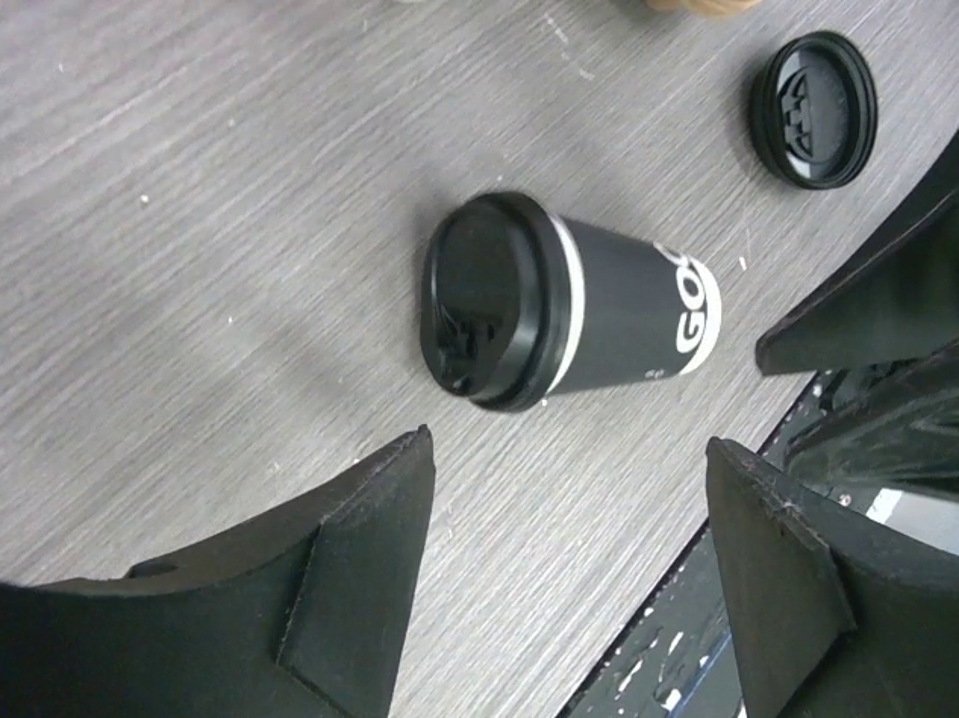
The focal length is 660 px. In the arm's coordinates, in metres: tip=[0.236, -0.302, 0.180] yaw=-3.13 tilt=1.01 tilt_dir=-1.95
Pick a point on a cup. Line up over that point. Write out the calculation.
Cup: pixel (567, 309)
Where the gripper would land: (381, 415)
Gap right in the picture ≈ 0.044 m
Gap up in the picture ≈ 0.041 m
Picture right, in the arm's axes = (cos(yaw), sin(yaw)) = (cos(-3.13), sin(-3.13)) = (-1.000, -0.012)
Picture up, in the arm's axes = (-sin(yaw), cos(yaw)) = (0.012, -1.000)
Move = gap right * picture right + gap up * picture up = 0.044 * (-1.000, -0.012) + 0.041 * (0.012, -1.000) = (-0.044, -0.042) m
New position = tip + move = (0.236, -0.302) + (-0.044, -0.042) = (0.192, -0.344) m
Length of the move = sqrt((-0.044)^2 + (-0.042)^2) = 0.061 m
Lined up already (within 0.02 m)? 0.061 >= 0.02, so no
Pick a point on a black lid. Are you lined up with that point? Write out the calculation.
Black lid: pixel (812, 109)
Where the gripper would land: (381, 415)
Gap right in the picture ≈ 0.255 m
Gap up in the picture ≈ 0.183 m
Picture right, in the arm's axes = (cos(yaw), sin(yaw)) = (cos(-3.13), sin(-3.13)) = (-1.000, -0.012)
Picture up, in the arm's axes = (-sin(yaw), cos(yaw)) = (0.012, -1.000)
Move = gap right * picture right + gap up * picture up = 0.255 * (-1.000, -0.012) + 0.183 * (0.012, -1.000) = (-0.253, -0.186) m
New position = tip + move = (0.236, -0.302) + (-0.253, -0.186) = (-0.017, -0.488) m
Length of the move = sqrt((-0.253)^2 + (-0.186)^2) = 0.314 m
Lined up (within 0.02 m)? 0.314 >= 0.02, so no
